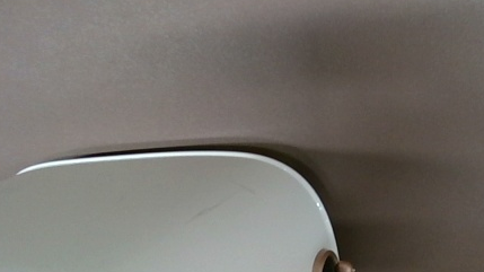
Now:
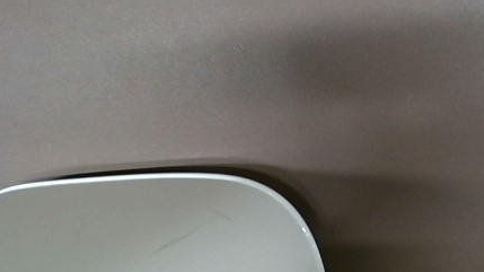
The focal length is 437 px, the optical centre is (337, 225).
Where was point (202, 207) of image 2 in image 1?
[226, 181]
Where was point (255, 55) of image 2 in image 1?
[272, 41]
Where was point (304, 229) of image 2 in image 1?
[317, 203]
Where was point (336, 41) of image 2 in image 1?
[349, 28]
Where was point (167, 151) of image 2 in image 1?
[186, 131]
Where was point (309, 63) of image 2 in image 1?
[323, 49]
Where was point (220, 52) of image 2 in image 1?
[239, 37]
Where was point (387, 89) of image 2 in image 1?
[395, 73]
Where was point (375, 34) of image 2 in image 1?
[384, 22]
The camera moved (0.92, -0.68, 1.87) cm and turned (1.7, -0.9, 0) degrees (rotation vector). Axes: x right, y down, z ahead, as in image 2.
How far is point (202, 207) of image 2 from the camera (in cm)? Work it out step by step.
In image 1: (226, 181)
Lens distortion: small
Without the rotation = (226, 181) rotated by (-1.7, 0.9, 0) degrees = (234, 194)
Shift in x = 234 - 202 = 32 px
Pixels from centre = 234 - 337 = -103 px
Depth = (focal length * move right - pixels from centre * move ahead) / shift = (437 * 0.92 - (-103) * 1.87) / 32 = (402.04 - (-192.61)) / 32 = 594.65 / 32 = 18.6 cm
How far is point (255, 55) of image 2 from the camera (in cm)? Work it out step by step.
In image 1: (272, 41)
Lens distortion: small
Without the rotation = (272, 41) rotated by (-1.7, 0.9, 0) degrees = (280, 56)
Shift in x = 280 - 255 = 25 px
Pixels from centre = 280 - 337 = -57 px
Depth = (focal length * move right - pixels from centre * move ahead) / shift = (437 * 0.92 - (-57) * 1.87) / 25 = (402.04 - (-106.59)) / 25 = 508.63 / 25 = 20.3 cm
